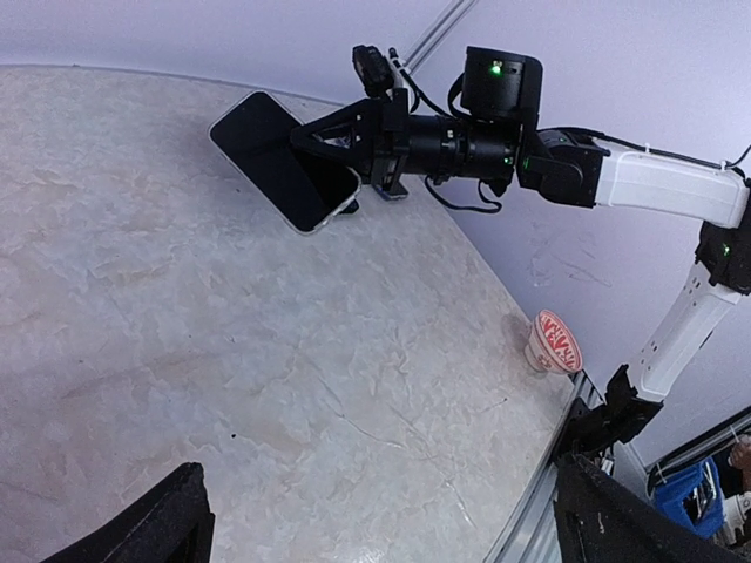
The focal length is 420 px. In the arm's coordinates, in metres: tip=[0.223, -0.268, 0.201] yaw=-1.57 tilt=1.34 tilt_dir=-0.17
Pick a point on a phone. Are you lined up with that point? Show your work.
Phone: at (309, 187)
Where the gripper would land if lowered straight down: (191, 554)
Offset right in the image ≈ -0.002 m
Offset up in the image ≈ 0.281 m
Image right, in the arm's axes = (cos(yaw), sin(yaw)) = (cos(-1.57), sin(-1.57)) = (0.001, -1.000)
Image up, in the arm's axes = (-sin(yaw), cos(yaw)) = (1.000, 0.001)
Move = offset right · image right + offset up · image up = -0.002 · (0.001, -1.000) + 0.281 · (1.000, 0.001) = (0.281, 0.002) m
Goal = tip + move = (0.223, -0.268) + (0.281, 0.002) = (0.504, -0.266) m
Length of the move = √(0.281² + 0.002²) = 0.281 m
Lined up (within 0.02 m)? 0.281 ≥ 0.02, so no
